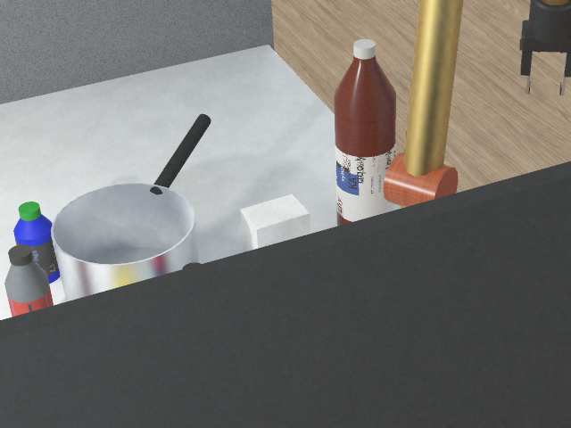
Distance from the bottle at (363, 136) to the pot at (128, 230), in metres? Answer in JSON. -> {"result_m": 0.38}
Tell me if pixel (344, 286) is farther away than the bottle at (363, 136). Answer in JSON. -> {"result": false}
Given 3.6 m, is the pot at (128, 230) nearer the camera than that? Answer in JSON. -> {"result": true}
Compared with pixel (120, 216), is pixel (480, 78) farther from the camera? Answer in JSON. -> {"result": true}
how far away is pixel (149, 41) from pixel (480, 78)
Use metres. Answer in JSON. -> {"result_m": 2.10}
